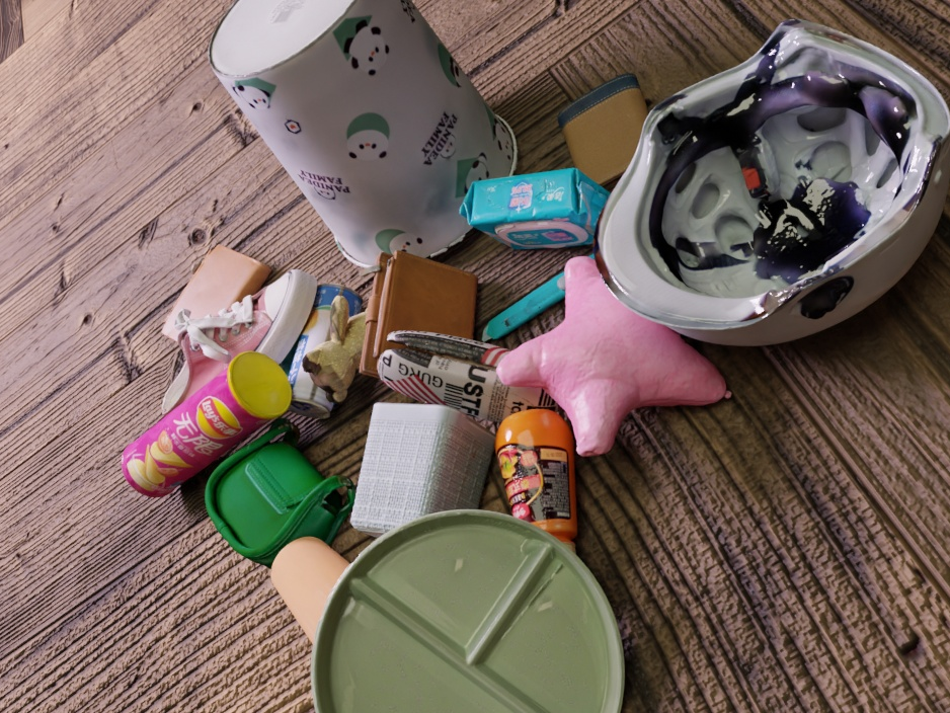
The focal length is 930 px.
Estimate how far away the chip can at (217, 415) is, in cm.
95.0
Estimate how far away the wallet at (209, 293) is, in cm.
111.2
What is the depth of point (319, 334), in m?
0.94
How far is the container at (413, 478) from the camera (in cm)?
80.8
